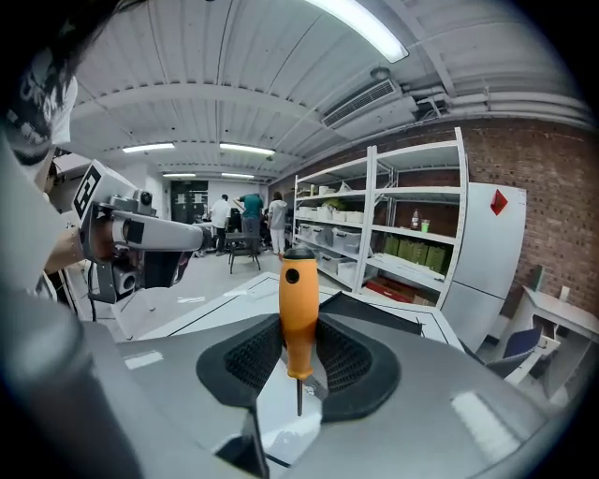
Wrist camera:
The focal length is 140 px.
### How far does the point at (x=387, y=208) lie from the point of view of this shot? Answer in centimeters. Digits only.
195.0

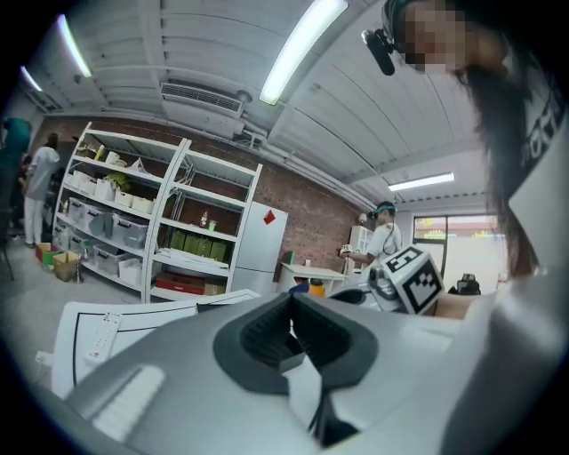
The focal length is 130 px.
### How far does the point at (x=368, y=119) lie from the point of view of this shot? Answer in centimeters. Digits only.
138.5

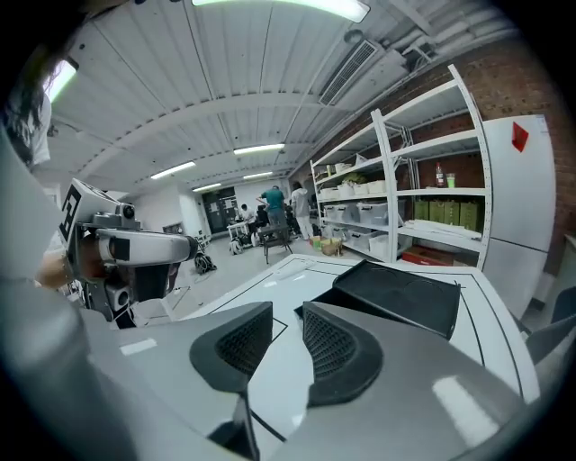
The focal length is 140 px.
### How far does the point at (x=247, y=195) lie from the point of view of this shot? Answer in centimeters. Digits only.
547.0

